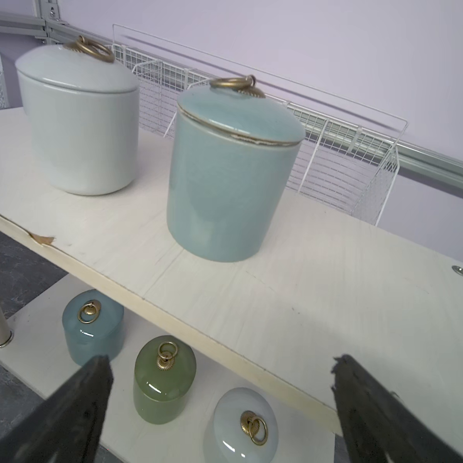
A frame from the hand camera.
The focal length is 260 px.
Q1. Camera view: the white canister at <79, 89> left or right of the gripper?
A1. Left

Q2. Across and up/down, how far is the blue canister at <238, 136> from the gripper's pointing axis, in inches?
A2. Right: 0.4 in, up: 2.6 in

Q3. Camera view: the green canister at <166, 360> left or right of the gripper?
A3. Left

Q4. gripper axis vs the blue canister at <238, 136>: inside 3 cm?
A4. No

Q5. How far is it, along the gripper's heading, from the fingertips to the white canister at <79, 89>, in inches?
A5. 4.3 in

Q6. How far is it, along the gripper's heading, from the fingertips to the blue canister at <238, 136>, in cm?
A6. 7.8 cm

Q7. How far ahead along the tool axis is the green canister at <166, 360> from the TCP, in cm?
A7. 14.9 cm

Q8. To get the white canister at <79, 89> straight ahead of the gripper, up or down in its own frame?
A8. Up

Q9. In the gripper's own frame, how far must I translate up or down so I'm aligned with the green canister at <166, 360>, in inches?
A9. Down: 7.4 in

